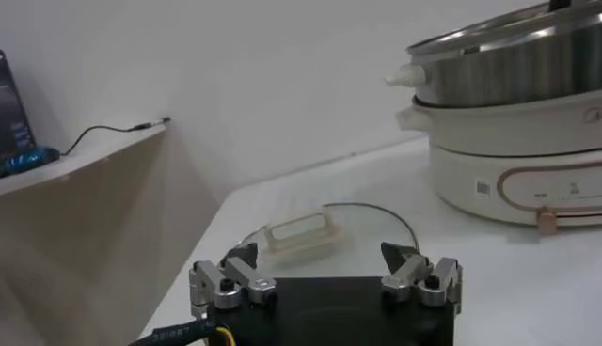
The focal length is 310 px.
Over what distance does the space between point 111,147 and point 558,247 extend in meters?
0.68

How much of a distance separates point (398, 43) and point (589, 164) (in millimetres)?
498

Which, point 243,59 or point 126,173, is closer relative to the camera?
point 243,59

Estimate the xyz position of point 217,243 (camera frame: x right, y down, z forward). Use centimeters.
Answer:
(-14.7, 11.4, 54.7)

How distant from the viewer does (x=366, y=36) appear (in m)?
0.69

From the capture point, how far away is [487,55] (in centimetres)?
29.5

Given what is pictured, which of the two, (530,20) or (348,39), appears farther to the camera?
(348,39)

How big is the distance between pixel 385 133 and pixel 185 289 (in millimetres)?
558

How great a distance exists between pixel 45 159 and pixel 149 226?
37.8cm

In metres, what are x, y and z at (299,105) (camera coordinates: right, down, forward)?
(-0.004, -0.174, 0.750)

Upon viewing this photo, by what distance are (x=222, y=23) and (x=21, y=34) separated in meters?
0.49

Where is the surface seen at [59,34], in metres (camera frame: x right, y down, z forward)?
(-0.572, -0.340, 0.728)

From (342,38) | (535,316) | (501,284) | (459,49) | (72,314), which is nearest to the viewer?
(535,316)

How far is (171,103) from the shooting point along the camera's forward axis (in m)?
0.77

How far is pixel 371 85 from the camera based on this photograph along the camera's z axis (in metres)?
0.72

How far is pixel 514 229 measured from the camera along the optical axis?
1.142 ft

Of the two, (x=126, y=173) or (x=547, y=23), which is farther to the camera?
(x=126, y=173)

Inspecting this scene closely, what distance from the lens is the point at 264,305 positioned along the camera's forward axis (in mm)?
156

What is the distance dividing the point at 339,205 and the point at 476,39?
0.32 meters

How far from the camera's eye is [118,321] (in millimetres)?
1013

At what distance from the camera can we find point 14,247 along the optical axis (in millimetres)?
935

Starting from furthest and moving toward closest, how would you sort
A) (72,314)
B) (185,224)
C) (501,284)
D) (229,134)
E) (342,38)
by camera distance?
(72,314), (185,224), (229,134), (342,38), (501,284)

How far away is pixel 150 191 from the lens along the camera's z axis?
848 millimetres
